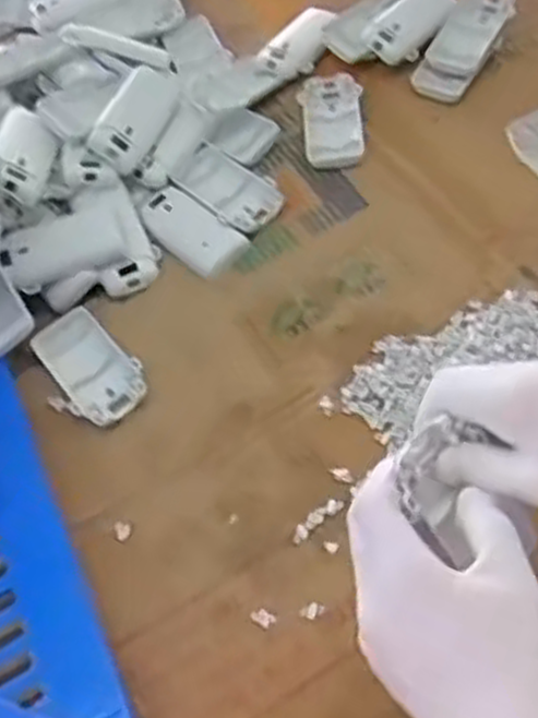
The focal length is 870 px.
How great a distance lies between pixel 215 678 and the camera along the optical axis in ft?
1.67

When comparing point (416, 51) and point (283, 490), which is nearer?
point (283, 490)

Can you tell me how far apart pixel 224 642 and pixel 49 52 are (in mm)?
481

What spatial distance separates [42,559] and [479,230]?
0.36 m

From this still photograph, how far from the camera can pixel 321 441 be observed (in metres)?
0.56

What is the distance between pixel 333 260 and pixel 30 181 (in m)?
0.22

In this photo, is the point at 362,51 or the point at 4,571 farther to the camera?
the point at 362,51

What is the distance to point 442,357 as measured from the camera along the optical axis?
0.57 meters

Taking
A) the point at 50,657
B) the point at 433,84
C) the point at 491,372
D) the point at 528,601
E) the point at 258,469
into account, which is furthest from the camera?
the point at 433,84

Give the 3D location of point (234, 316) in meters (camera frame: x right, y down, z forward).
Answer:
(-0.024, -0.030, 0.609)

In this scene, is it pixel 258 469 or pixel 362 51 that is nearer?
pixel 258 469

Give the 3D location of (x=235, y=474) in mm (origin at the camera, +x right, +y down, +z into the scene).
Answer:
(-21, 72, 564)

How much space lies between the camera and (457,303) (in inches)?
23.30

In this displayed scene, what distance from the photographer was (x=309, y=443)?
22.19 inches

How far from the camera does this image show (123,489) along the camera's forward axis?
566mm

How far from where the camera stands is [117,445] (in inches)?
22.86

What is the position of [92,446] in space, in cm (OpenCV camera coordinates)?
(-11.3, 5.6, 58.2)

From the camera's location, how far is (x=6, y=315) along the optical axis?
0.60 meters

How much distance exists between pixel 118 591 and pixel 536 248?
13.79 inches

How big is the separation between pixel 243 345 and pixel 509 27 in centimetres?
33.8

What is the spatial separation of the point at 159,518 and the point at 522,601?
0.25m

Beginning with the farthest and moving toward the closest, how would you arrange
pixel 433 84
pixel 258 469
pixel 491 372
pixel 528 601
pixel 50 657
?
pixel 433 84
pixel 258 469
pixel 50 657
pixel 491 372
pixel 528 601

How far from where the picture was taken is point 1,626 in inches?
20.11
